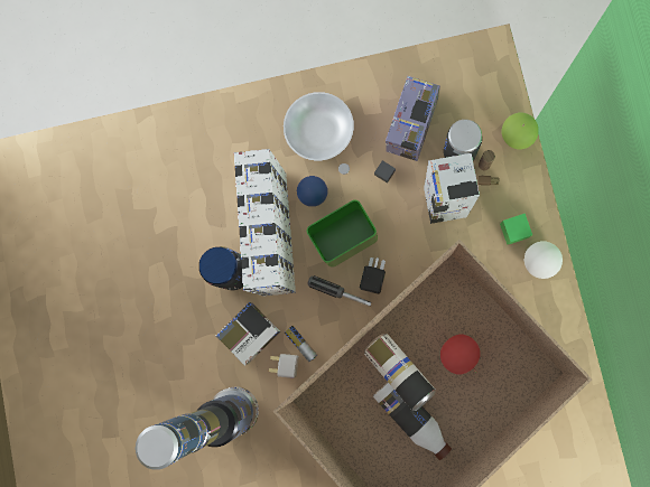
Looking at this photo, what's the depth of the block @ (516, 228)? Spell it out.
Answer:
one hundred twenty-two centimetres
How much distance lies between the block @ (516, 228) and the box @ (248, 334), point to point? Spell it out.
Answer:
fifty-one centimetres
Which is further off, the spot at pixel (212, 405) or the spot at pixel (393, 104)?
Answer:
the spot at pixel (393, 104)
From this vantage point, how far off is the can @ (399, 372)? Spell it out.
Answer:
one hundred sixteen centimetres
